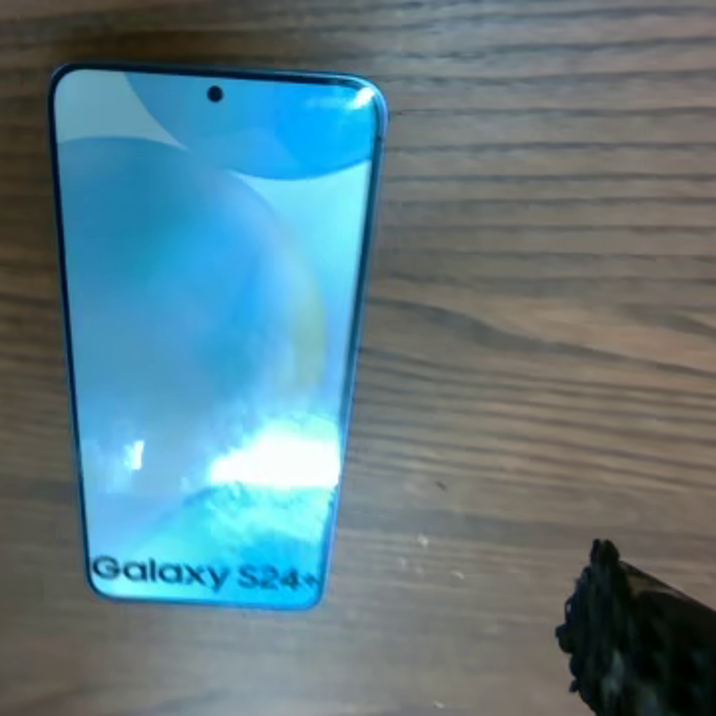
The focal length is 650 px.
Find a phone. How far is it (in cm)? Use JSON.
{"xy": [219, 160], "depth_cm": 14.7}
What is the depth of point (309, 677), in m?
0.234
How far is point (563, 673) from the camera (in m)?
0.234
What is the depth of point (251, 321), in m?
0.164
